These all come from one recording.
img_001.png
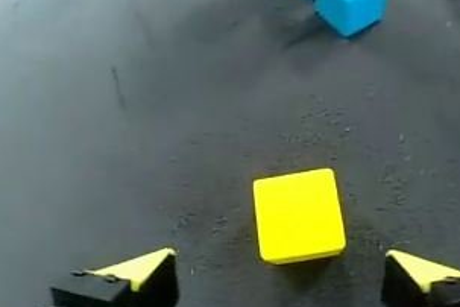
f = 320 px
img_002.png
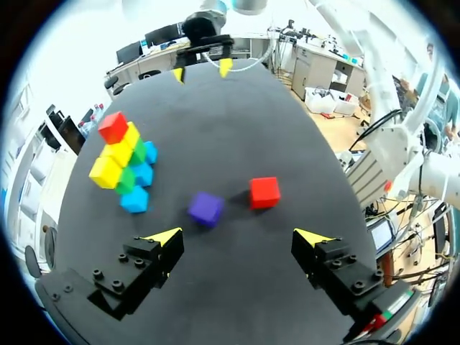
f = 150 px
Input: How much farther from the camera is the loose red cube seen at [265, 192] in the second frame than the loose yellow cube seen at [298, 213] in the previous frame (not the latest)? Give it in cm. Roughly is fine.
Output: 6
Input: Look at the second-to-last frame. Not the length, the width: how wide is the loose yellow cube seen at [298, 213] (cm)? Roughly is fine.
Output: 3
